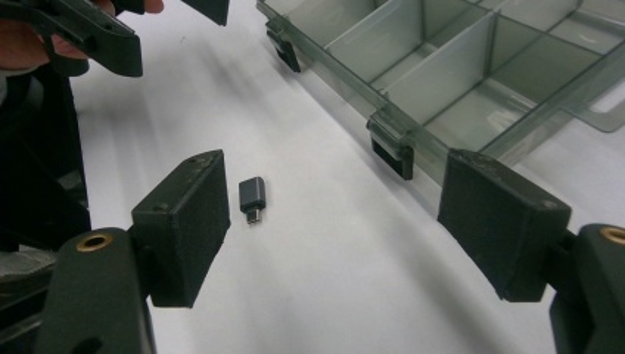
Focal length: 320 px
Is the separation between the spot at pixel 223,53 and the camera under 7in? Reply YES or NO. NO
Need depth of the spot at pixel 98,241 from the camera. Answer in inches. Somewhere near 2.5in.
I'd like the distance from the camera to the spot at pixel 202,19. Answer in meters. 0.320m from the camera.
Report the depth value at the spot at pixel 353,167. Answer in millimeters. Roughly 176mm from the viewpoint.
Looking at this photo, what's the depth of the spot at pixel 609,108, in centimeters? The depth is 14.5cm.
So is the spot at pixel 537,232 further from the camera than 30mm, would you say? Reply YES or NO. YES
